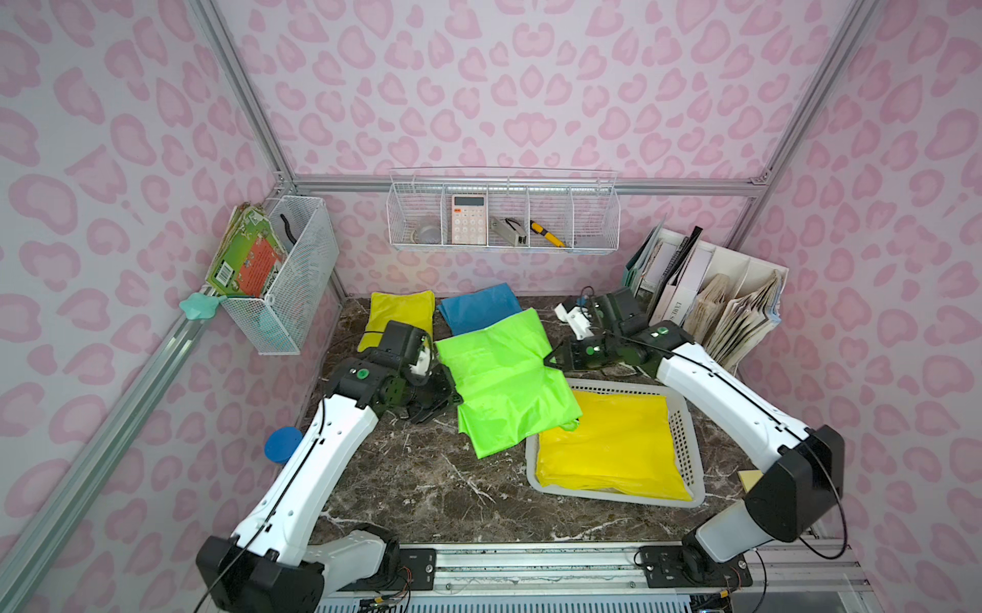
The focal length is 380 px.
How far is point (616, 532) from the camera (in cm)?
79.5
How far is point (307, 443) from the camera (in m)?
0.450
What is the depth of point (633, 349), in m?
0.574
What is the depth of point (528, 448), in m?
0.818
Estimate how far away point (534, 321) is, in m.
0.817
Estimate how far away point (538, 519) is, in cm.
81.0
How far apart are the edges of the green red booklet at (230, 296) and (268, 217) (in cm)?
17.6
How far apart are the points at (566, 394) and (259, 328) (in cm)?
62.0
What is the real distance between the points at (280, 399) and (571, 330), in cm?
75.2
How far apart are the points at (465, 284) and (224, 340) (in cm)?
66.4
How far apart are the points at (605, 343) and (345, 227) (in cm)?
82.4
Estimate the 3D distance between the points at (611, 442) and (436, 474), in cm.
40.1
